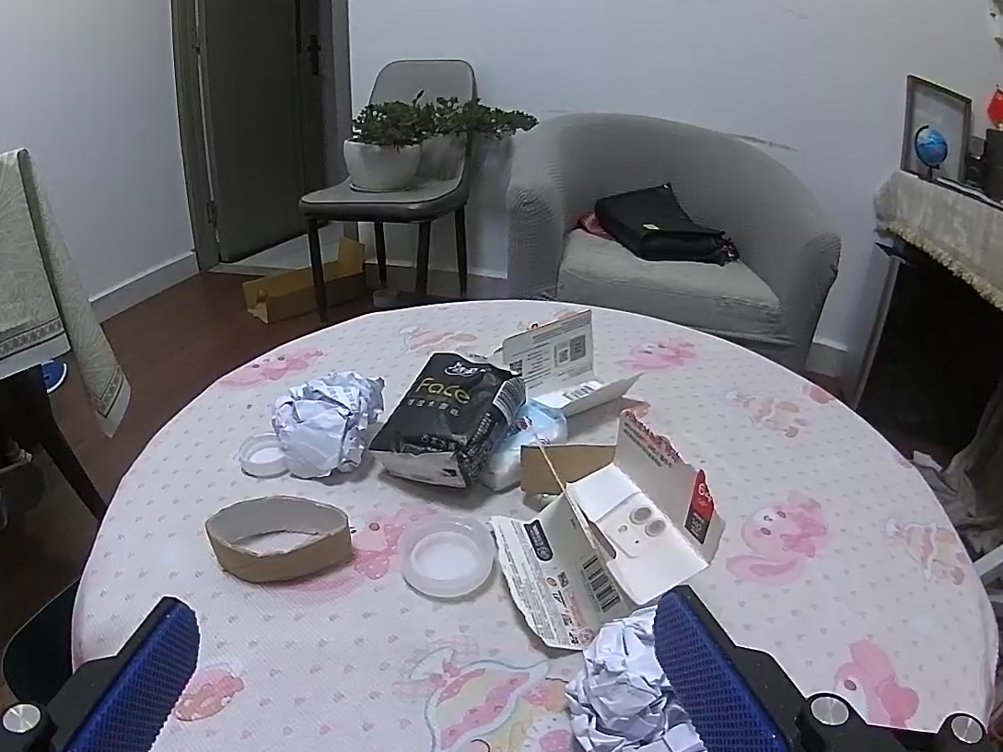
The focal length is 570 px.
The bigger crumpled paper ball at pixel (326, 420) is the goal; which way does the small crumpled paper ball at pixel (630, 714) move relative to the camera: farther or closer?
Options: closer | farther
farther
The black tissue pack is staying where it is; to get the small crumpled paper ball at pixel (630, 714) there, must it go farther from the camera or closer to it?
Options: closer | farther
farther
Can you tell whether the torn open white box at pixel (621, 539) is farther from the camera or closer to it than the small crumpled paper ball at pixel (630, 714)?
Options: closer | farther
farther
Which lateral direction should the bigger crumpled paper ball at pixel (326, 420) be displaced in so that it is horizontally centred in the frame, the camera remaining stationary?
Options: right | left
right
